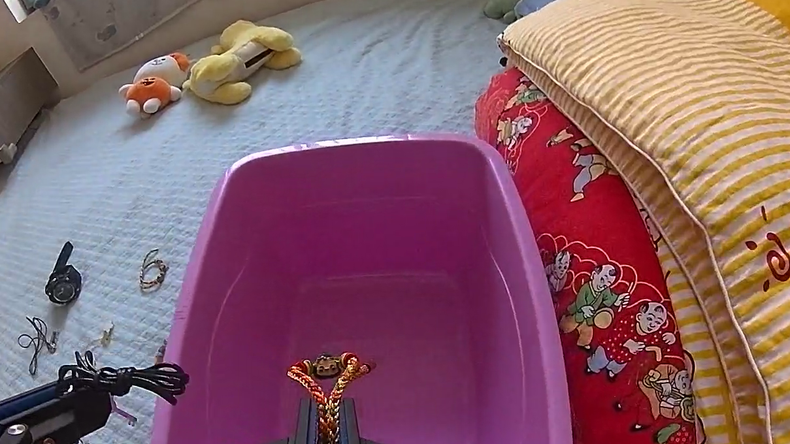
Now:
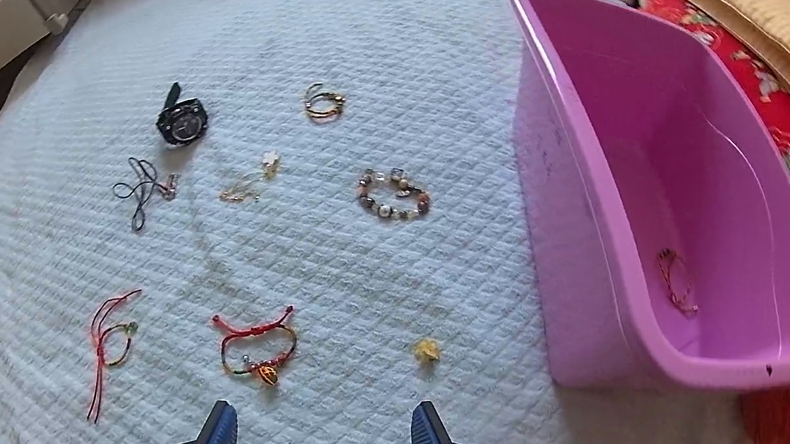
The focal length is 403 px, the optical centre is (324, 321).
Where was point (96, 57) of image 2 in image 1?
[32, 195]
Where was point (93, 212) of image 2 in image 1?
[11, 353]
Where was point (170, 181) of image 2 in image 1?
[53, 338]
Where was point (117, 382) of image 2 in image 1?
out of view
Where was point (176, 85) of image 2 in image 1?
[68, 243]
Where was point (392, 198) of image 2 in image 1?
hidden
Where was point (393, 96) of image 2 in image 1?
hidden
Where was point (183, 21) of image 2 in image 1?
[91, 167]
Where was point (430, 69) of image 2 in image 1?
hidden
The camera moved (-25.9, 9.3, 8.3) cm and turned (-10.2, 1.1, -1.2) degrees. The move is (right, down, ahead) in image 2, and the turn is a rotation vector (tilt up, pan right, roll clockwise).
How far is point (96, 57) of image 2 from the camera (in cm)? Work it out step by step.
Match in image 1: (32, 195)
Lens distortion: too large to triangulate
Depth ~ 61.0 cm
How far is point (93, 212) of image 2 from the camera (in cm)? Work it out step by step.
Match in image 1: (11, 353)
Lens distortion: too large to triangulate
Depth ~ 46.1 cm
